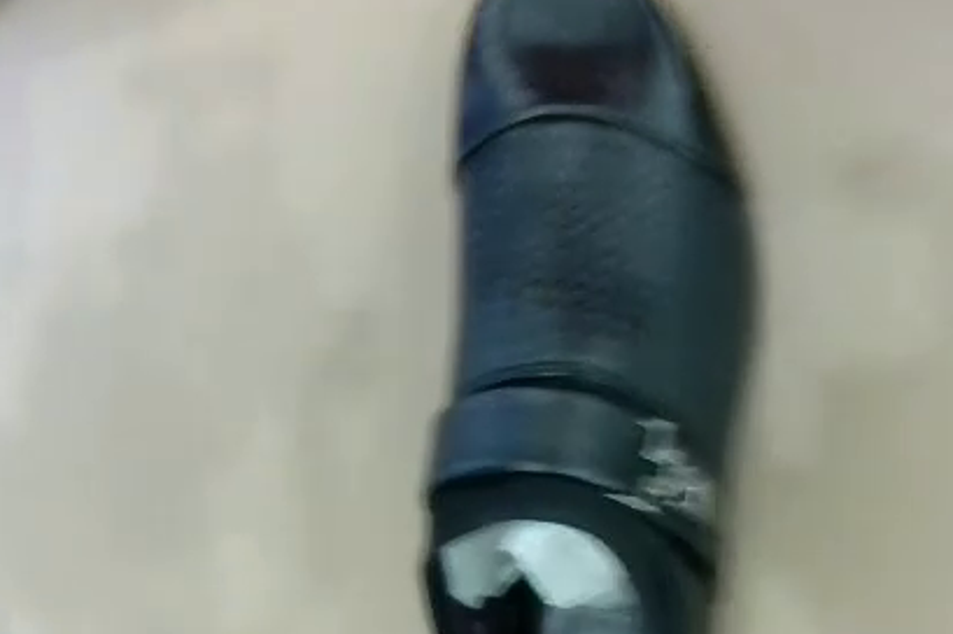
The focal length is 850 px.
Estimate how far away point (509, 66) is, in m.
0.227
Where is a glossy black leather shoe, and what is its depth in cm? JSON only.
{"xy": [579, 458], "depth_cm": 19.4}
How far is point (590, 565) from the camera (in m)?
0.199
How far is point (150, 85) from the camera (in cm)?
31.4
